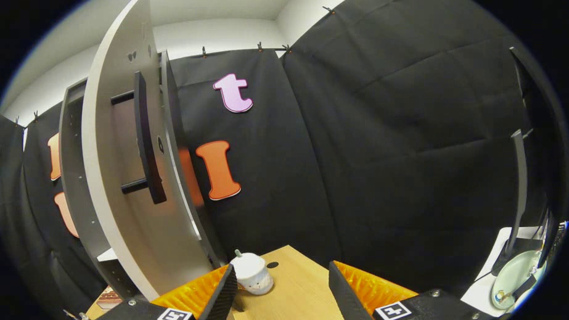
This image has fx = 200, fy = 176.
camera depth of the point at (391, 278) = 66.5 cm
camera depth of the point at (301, 151) = 107.5 cm
range offset the point at (378, 137) behind the point at (288, 312) = 37.8 cm
